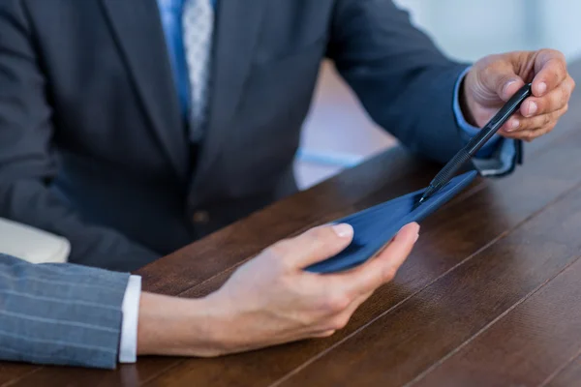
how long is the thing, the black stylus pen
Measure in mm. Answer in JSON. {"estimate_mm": 156}
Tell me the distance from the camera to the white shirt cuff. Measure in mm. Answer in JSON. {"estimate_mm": 1071}
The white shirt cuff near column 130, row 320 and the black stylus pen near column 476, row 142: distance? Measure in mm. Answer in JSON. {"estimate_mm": 370}
